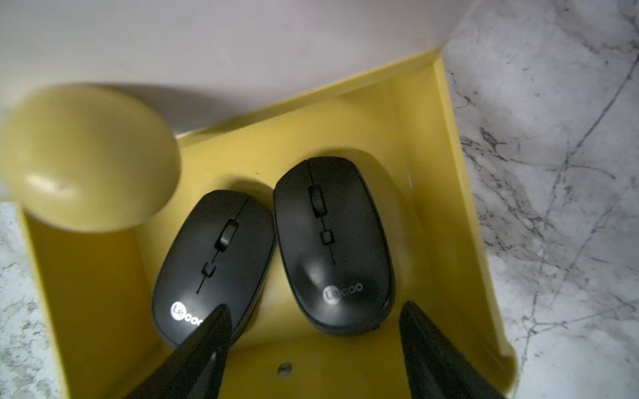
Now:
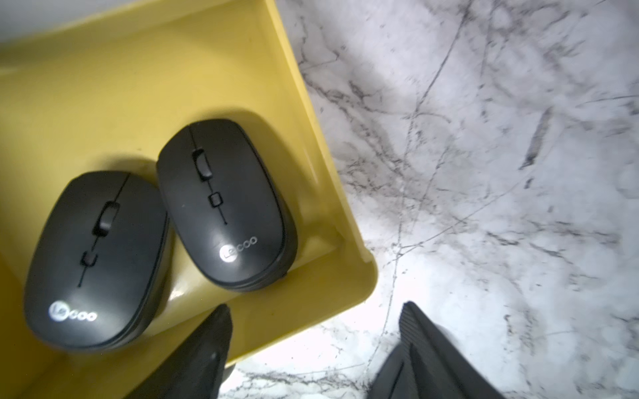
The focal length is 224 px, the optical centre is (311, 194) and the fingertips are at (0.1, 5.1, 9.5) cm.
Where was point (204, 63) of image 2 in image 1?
[331, 107]
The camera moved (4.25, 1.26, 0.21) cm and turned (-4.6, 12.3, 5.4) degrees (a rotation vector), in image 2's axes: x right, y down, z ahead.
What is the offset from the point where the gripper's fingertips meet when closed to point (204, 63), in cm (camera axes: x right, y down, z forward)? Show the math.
Same point in image 1: (331, 107)
Lens distortion: small
With the camera's turn undone = (331, 107) rotated by (4.6, -12.3, -5.4) degrees = (273, 85)
Parallax in x = 273 - 204 = 69 px
Pixels from centre = 273 - 311 = -38 px
Depth = (focal length · move right - pixels from centre · move ahead) / parallax = (224 · 4.25 - (-38) · 0.21) / 69 = (952 - (-7.98)) / 69 = 959.98 / 69 = 13.9 cm
Right of the camera ≈ -6.7 cm
Down from the camera ≈ -7.6 cm
Offset = (right, down, depth) - fingertips = (-6.7, -7.6, 13.9) - (0.1, 5.1, 9.5) = (-6.8, -12.7, 4.4) cm
Would closing now pinch that exact spot? no
